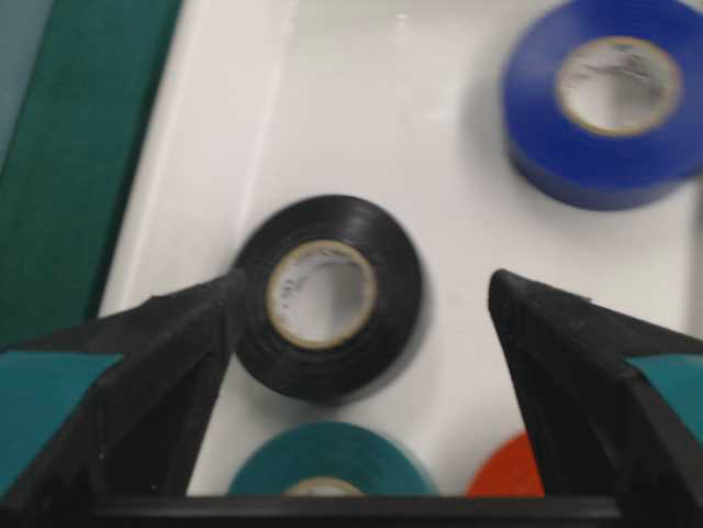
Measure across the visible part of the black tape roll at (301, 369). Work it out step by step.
True span: about 6.8 cm
Opposite edges: (327, 196), (330, 399)
Apparent span = sqrt((330 - 327)^2 + (399 - 196)^2) = 203 px
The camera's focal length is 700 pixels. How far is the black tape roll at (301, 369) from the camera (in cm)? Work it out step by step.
Distance = focal length * true span / apparent span = 700 * 6.8 / 203 = 23.4 cm
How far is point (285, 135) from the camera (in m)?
0.274
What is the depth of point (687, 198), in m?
0.230
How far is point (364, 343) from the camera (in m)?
0.224
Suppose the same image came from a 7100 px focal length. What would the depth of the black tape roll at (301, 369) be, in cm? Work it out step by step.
Distance = focal length * true span / apparent span = 7100 * 6.8 / 203 = 237.8 cm
